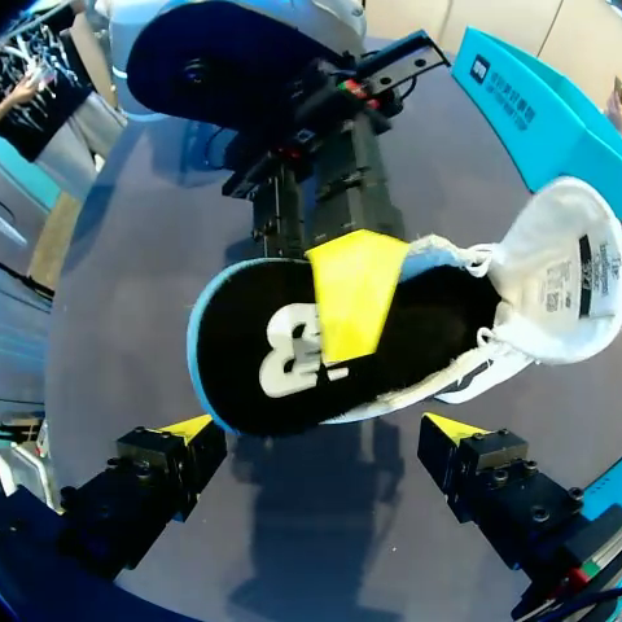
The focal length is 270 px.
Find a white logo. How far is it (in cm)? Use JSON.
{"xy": [288, 369], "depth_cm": 8.2}
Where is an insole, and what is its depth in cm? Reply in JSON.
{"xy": [240, 362], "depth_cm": 7.1}
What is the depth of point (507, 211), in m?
0.25
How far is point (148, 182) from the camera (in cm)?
26.1
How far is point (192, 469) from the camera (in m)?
0.08
